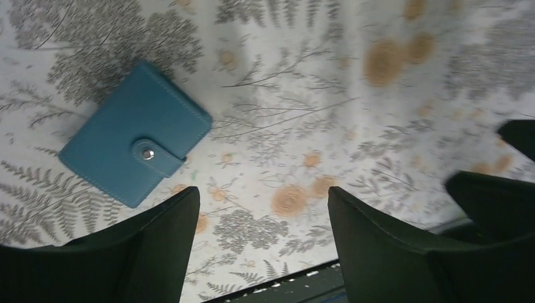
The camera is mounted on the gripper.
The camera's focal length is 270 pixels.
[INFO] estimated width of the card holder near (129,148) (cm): 7
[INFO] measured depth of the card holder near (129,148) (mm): 216
